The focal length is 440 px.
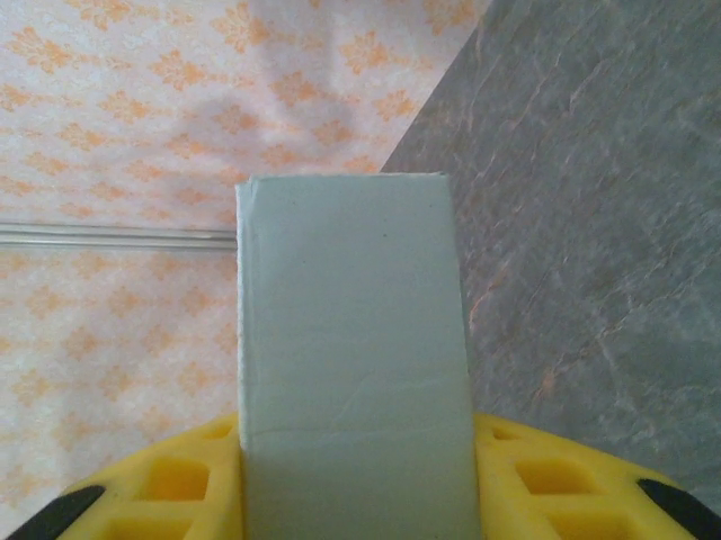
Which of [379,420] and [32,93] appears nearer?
[379,420]

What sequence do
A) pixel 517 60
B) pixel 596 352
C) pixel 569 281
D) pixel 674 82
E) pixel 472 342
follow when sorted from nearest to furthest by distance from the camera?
1. pixel 674 82
2. pixel 596 352
3. pixel 569 281
4. pixel 517 60
5. pixel 472 342

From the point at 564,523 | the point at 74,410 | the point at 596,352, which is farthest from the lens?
the point at 74,410

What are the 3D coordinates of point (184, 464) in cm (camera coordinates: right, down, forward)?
(-2.9, 3.2, 7.1)

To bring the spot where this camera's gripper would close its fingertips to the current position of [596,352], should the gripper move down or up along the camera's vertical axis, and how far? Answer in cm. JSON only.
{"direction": "down", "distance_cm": 2.2}

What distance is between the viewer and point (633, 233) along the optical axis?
26.6 centimetres

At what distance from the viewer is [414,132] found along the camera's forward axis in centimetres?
56.8

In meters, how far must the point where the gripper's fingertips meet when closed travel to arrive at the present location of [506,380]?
0.32

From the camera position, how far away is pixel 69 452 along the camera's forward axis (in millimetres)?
692

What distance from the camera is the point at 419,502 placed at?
0.258 feet

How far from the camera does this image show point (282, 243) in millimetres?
84

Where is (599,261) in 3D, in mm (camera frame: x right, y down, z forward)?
(155, -3, 289)

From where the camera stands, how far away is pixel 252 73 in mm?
475

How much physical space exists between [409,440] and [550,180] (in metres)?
0.30

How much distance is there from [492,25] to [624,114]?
0.19 meters

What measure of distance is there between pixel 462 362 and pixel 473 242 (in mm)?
364

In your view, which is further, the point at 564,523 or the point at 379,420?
the point at 379,420

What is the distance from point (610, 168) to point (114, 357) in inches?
31.00

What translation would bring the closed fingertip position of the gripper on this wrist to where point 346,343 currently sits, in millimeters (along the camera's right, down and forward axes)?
(-4, -21, -11)

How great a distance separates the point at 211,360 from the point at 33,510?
1.068 feet

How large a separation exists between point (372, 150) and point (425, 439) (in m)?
0.59

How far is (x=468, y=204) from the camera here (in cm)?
44.4

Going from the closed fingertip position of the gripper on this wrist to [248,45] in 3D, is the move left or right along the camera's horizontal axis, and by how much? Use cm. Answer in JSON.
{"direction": "left", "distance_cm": 11.7}

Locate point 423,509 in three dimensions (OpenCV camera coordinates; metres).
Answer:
(0.010, 0.044, 0.078)

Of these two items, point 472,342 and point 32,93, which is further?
point 32,93

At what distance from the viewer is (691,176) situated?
0.766 feet

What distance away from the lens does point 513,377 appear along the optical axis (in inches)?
14.69
